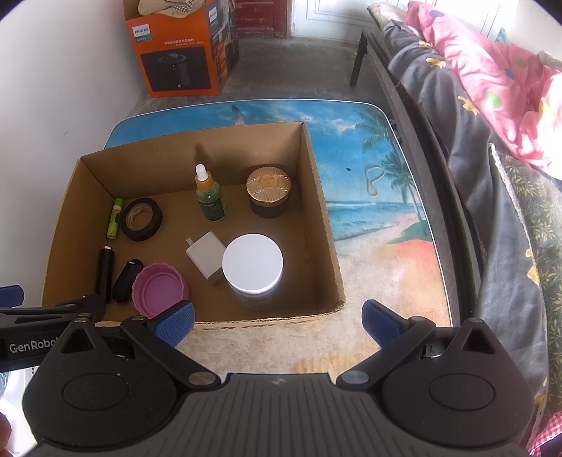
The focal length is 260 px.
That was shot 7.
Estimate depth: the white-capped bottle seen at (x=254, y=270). 20.9 cm
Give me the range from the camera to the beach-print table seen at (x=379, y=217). 35.5 cm
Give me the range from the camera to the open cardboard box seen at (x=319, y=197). 23.5 cm
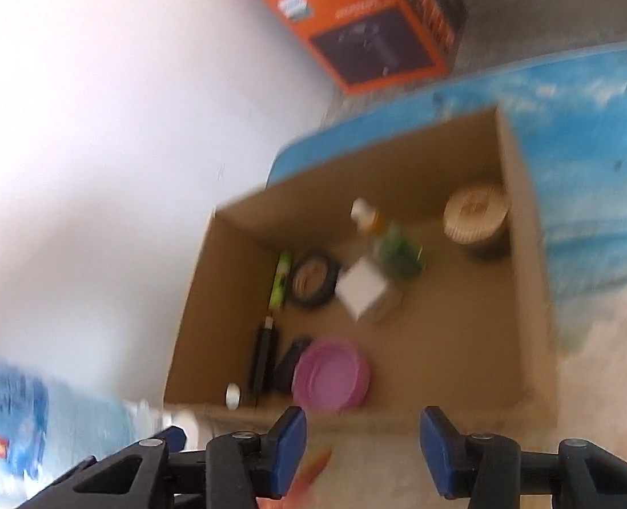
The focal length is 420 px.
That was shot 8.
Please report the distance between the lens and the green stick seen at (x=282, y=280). 46.8 cm
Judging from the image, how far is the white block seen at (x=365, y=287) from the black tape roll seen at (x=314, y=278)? 9.3 cm
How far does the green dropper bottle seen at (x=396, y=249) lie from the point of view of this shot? 34.4 cm
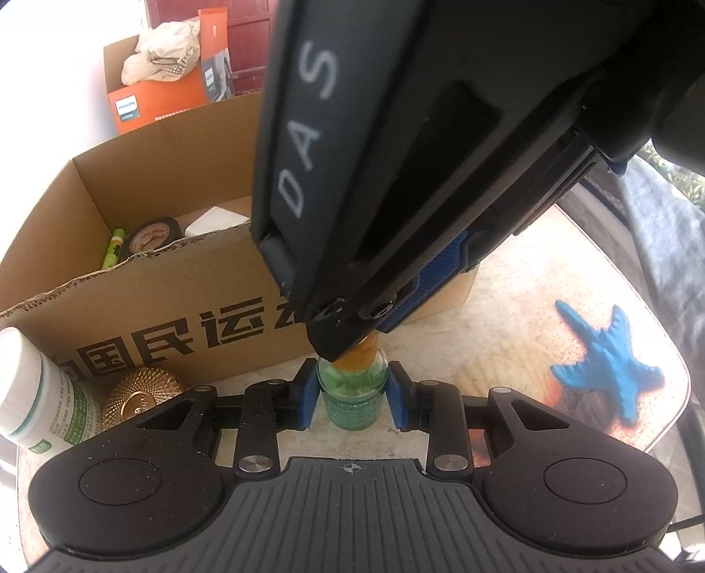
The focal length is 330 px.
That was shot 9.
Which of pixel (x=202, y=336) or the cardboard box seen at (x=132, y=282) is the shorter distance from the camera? The cardboard box seen at (x=132, y=282)
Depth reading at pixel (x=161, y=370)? 14.9 cm
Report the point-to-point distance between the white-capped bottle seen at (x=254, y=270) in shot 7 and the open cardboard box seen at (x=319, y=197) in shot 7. 8.9 cm
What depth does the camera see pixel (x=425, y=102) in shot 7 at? 45.9 cm
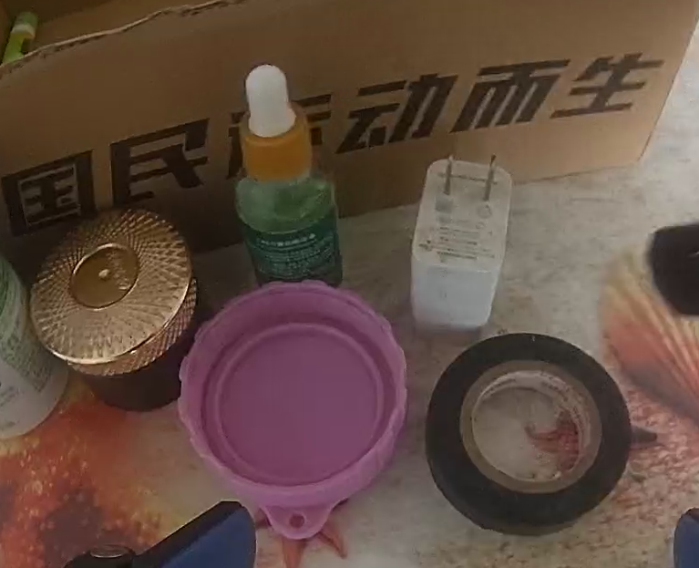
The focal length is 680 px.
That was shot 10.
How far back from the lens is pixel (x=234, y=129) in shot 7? 28.0 cm
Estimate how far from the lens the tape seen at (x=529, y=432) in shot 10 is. 21.1 cm
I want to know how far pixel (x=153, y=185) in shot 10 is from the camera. 21.8 cm
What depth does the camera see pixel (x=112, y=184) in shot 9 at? 24.9 cm
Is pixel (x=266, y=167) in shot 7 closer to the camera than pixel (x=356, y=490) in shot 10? No
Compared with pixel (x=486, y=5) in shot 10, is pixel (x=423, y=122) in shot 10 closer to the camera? No
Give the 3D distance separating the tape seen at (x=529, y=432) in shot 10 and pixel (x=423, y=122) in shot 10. 10.9 cm
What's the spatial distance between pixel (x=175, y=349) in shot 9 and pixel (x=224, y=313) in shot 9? 3.8 cm
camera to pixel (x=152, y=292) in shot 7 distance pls 29.3 cm
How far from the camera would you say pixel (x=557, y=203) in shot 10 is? 26.3 cm
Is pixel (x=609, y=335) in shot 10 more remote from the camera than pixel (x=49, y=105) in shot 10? Yes
